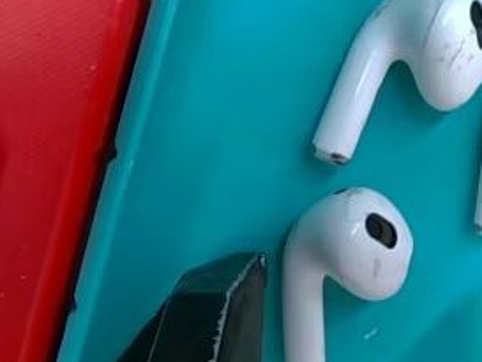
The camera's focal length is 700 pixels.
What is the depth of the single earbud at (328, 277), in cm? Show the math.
Actual span ≈ 2.4 cm
Edge pixels: (283, 329), (392, 204)
Apparent span = √((392 − 283)² + (329 − 204)²) = 166 px
Distance = focal length × actual span / apparent span = 700 × 2.4 / 166 = 10.1 cm
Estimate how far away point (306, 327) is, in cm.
10.3
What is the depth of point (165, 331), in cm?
7.4
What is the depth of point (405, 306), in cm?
11.3
